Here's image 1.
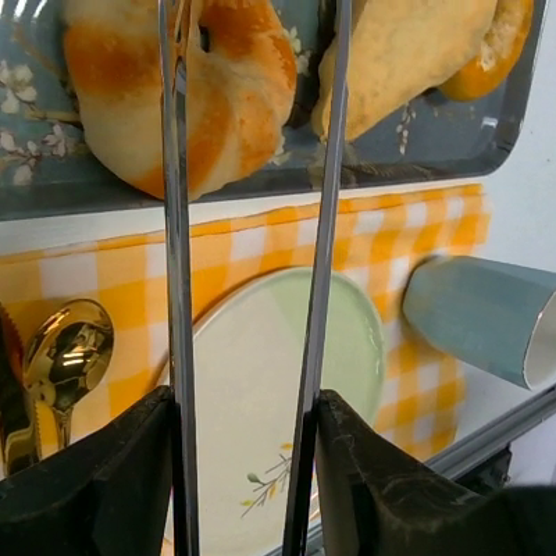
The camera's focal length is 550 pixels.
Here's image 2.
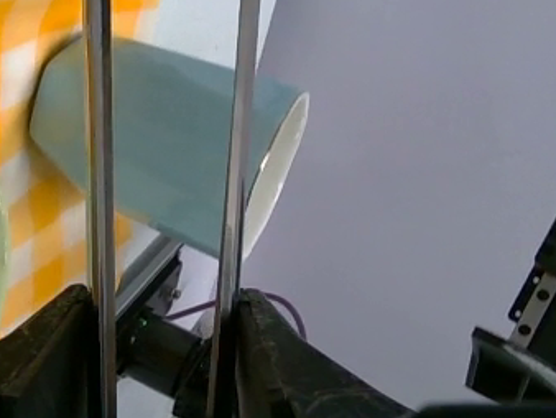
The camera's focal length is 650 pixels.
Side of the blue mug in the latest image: left.
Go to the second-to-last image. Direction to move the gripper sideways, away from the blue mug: left.
